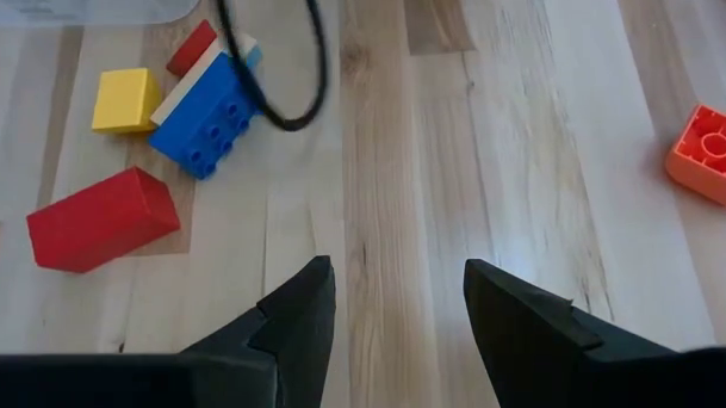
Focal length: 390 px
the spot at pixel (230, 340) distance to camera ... 6.3 cm.
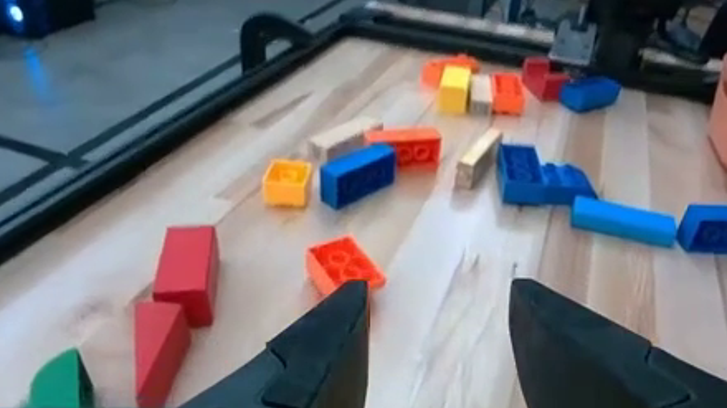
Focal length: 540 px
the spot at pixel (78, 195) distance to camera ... 40.2 cm.
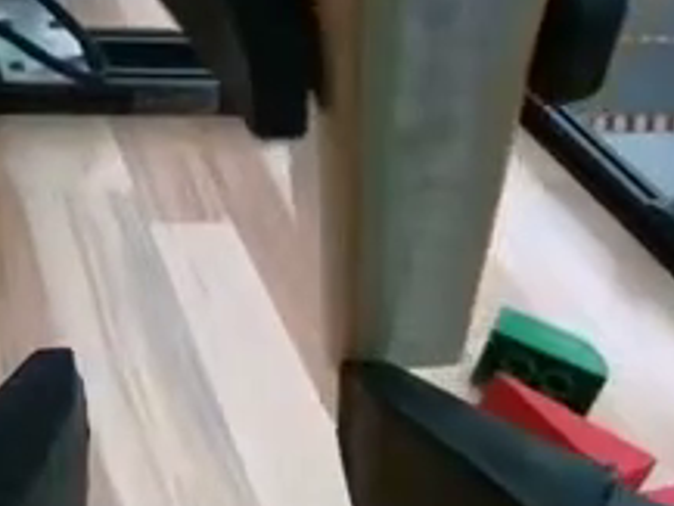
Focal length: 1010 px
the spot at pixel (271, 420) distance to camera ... 40.9 cm.
